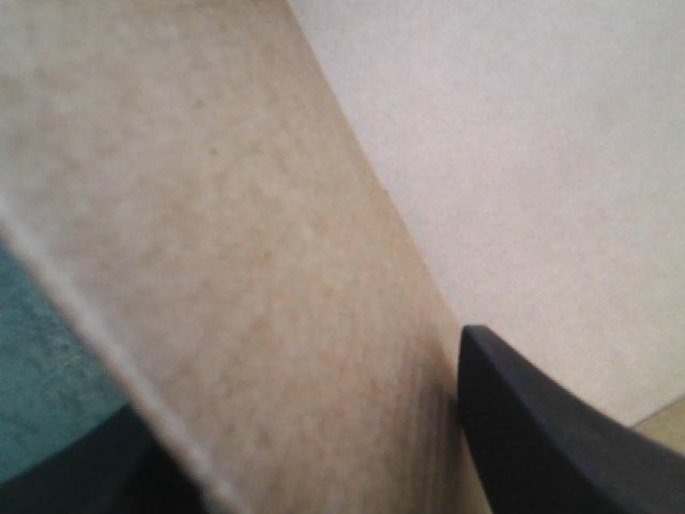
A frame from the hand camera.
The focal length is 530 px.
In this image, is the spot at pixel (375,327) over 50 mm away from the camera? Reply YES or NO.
YES
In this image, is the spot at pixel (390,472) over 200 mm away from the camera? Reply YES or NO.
NO
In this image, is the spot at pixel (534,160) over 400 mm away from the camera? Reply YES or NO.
NO
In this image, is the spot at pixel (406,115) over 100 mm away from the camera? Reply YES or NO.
YES
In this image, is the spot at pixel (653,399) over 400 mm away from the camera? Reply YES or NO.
NO
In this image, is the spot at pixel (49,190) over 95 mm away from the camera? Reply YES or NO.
NO
